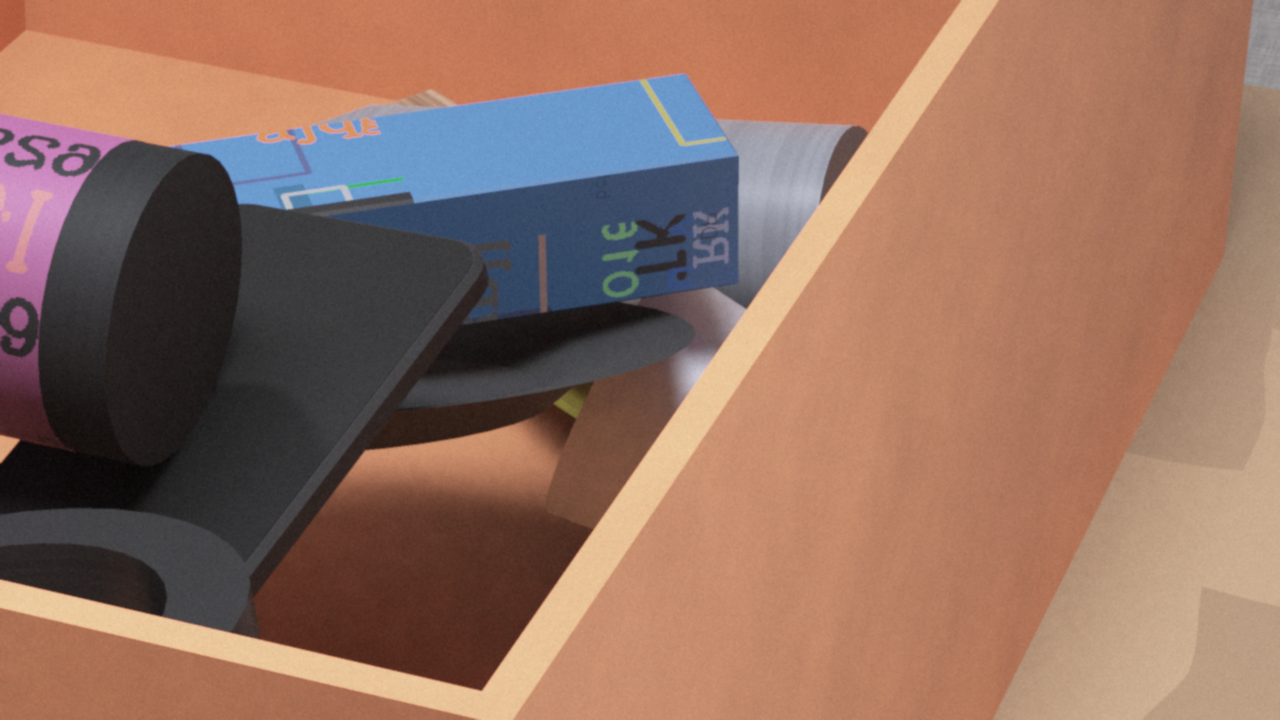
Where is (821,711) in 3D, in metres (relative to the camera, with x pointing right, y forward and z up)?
(0.037, 0.849, -0.071)

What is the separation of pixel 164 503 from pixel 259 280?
0.07 m

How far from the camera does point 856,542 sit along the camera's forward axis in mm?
849

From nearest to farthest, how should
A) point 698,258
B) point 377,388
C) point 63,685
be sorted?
point 63,685
point 377,388
point 698,258

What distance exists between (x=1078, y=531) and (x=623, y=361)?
0.19 metres

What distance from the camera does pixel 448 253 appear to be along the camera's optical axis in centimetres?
91.1

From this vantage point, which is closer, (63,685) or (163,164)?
(63,685)

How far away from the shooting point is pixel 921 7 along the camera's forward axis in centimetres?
123.3

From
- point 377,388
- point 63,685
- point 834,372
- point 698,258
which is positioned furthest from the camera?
point 698,258

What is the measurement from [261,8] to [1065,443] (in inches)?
14.46

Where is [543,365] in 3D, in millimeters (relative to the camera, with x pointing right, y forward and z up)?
(-23, 998, -1)

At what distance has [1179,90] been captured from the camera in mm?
1113

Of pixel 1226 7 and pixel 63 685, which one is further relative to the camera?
pixel 1226 7

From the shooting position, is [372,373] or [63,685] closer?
[63,685]

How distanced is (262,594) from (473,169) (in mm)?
147

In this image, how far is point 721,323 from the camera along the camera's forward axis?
1.03 metres

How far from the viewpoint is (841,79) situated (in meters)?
1.25

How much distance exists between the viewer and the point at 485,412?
3.071 ft

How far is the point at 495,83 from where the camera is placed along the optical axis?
4.249 feet

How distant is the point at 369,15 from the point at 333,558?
27.0 centimetres

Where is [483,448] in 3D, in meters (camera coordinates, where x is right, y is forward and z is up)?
(-0.042, 1.131, -0.024)

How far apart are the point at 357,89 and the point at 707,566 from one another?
0.60 metres

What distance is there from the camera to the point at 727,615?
75.9cm
